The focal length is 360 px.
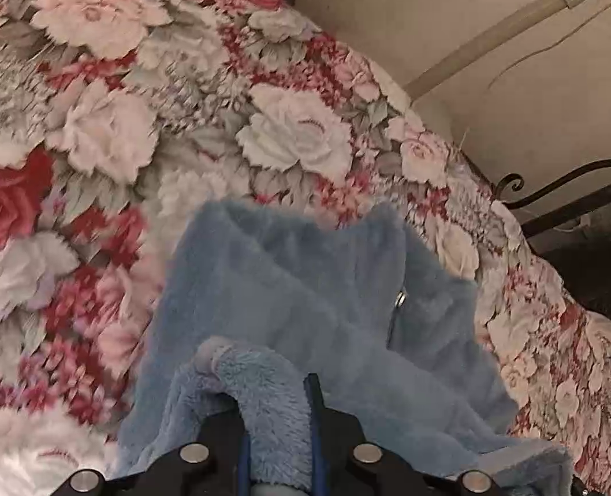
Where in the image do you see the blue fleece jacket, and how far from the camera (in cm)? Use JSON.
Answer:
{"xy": [313, 311], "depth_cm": 22.0}

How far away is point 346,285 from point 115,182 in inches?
6.65

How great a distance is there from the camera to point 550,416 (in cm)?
36.6

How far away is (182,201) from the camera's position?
22.2 cm

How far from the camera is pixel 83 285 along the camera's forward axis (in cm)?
17.7

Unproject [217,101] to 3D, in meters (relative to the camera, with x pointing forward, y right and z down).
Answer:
(0.258, -0.066, -0.116)

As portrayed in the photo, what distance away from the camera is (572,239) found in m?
0.84

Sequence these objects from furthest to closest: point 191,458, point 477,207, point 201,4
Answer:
point 477,207 > point 201,4 > point 191,458

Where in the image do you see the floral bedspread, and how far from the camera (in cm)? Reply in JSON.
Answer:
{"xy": [12, 163], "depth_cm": 15.9}

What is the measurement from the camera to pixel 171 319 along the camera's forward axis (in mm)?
173

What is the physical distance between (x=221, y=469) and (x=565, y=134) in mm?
919

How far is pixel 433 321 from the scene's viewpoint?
11.08 inches

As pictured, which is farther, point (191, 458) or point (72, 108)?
point (72, 108)

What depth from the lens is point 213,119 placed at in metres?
0.25

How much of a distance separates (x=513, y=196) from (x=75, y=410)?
968 mm

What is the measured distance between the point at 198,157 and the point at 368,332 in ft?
0.56

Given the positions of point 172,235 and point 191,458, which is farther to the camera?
point 172,235

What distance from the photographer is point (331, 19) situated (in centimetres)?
65.5

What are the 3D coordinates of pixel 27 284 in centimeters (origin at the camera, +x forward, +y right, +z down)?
(15.8, -15.7, 1.4)
